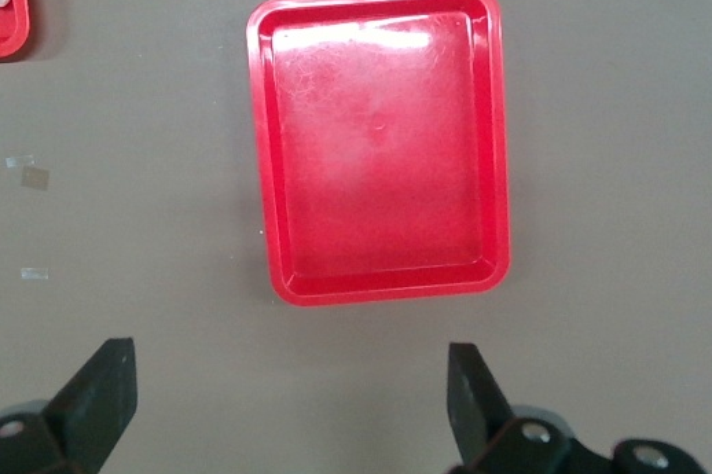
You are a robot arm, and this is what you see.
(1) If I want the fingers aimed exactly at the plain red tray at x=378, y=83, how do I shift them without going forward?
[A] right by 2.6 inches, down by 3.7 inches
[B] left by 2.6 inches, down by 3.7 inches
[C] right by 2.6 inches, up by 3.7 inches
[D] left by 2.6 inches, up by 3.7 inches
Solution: [C] right by 2.6 inches, up by 3.7 inches
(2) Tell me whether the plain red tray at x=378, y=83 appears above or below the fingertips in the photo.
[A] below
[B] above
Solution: [B] above
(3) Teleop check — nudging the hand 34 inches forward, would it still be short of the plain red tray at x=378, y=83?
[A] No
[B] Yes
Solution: [A] No
